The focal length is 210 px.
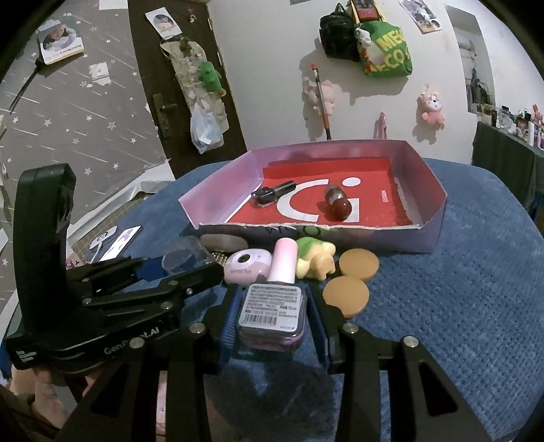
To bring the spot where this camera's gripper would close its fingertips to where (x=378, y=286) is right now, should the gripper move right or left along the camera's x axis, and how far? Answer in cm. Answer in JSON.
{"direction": "right", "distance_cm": 9.5}

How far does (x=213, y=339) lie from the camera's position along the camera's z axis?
0.073 m

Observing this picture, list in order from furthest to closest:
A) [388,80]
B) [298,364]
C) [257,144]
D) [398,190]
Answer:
1. [257,144]
2. [388,80]
3. [398,190]
4. [298,364]

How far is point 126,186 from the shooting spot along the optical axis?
2.265ft

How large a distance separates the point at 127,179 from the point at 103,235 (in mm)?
367

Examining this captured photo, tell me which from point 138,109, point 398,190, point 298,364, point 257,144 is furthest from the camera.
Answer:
point 257,144

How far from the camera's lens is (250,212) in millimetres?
333

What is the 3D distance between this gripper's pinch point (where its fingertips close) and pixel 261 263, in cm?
7.1

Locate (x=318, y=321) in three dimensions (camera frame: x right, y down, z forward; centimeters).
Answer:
(2.0, 3.8, 8.5)

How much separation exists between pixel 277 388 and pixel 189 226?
12.04 inches

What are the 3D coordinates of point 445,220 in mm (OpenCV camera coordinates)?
(229, -20, 205)

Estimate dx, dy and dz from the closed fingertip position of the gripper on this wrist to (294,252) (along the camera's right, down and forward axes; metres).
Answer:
(0.014, -0.026, 0.014)

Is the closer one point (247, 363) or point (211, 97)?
point (247, 363)

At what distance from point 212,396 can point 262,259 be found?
13.5 centimetres

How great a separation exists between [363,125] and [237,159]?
3.965ft

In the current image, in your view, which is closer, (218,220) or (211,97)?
(218,220)

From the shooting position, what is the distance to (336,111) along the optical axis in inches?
46.79

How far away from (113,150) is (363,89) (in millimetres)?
1434

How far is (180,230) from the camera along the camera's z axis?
1.153 feet

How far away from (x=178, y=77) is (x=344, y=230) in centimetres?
126.2

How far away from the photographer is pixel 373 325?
140 mm

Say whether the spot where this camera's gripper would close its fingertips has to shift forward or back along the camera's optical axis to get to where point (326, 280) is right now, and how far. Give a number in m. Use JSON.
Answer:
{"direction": "forward", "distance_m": 0.061}

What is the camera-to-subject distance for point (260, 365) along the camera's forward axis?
0.138 meters

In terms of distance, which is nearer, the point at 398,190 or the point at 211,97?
the point at 398,190

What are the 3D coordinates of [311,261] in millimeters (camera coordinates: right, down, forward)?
(35, 23, 183)

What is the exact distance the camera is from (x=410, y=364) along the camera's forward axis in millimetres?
52

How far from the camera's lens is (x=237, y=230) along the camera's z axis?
0.783ft
